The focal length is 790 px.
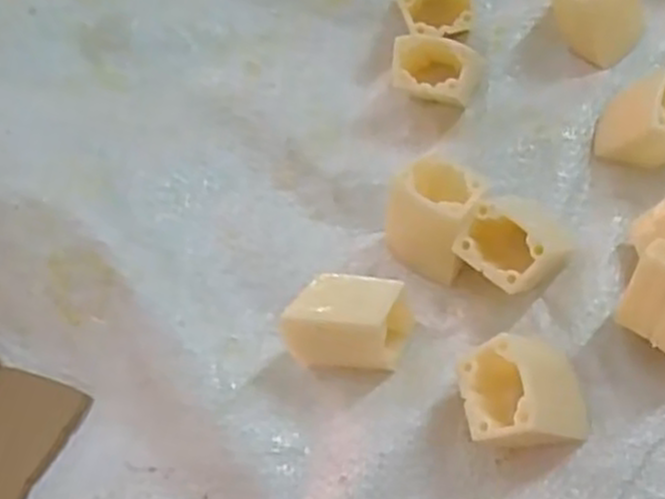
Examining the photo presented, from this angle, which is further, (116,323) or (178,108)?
(178,108)

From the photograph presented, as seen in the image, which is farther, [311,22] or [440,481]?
[311,22]

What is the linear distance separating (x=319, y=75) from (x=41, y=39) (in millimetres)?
127

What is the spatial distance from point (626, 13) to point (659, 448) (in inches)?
8.05

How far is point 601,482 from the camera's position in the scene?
0.902 ft

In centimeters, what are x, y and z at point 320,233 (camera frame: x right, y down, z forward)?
(-0.5, -0.7, 35.1)

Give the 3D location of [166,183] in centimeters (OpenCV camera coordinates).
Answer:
(-7.1, -2.9, 36.1)

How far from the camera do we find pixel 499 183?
34.4 centimetres

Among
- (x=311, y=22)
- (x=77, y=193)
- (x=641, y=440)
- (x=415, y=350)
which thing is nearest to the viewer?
(x=641, y=440)

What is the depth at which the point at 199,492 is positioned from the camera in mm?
304

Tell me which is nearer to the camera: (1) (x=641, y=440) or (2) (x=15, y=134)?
(1) (x=641, y=440)

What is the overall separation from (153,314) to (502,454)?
5.77 inches

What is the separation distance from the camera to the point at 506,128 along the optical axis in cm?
35.5

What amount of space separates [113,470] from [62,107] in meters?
0.161

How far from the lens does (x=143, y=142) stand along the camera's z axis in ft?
1.219

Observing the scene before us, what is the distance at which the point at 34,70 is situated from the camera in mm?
381

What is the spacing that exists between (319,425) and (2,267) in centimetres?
14.7

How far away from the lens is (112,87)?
15.12 inches

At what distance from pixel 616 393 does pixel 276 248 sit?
0.154 metres

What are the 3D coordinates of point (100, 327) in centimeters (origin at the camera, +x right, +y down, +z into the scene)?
(-9.1, 3.1, 33.4)

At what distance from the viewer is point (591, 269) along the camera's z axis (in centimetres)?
31.7

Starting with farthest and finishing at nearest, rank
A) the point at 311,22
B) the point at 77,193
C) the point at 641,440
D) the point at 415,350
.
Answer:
the point at 311,22 > the point at 77,193 > the point at 415,350 > the point at 641,440

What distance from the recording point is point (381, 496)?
0.284 meters
